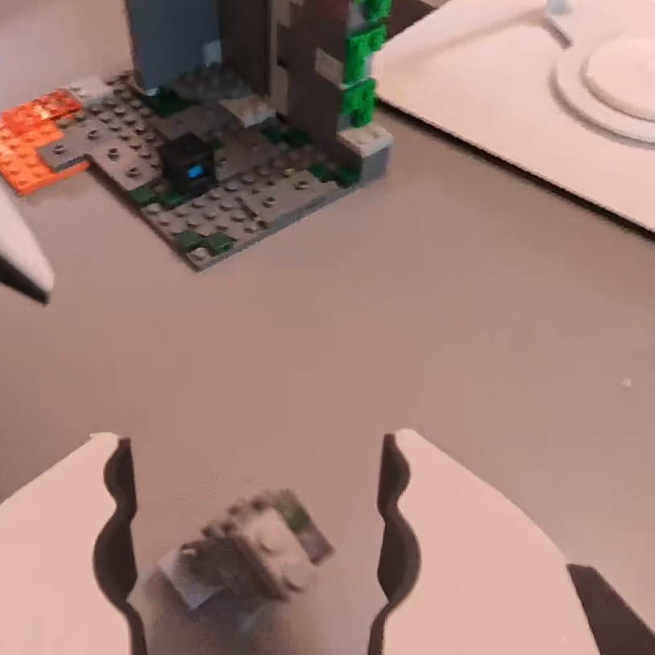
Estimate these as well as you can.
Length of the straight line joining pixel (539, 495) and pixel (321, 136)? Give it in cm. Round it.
18

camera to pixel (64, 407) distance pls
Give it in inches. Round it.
8

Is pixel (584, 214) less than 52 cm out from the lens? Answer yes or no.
Yes

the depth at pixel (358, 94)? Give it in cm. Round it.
28

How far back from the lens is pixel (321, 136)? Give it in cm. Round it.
30

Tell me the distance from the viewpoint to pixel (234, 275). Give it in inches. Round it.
10

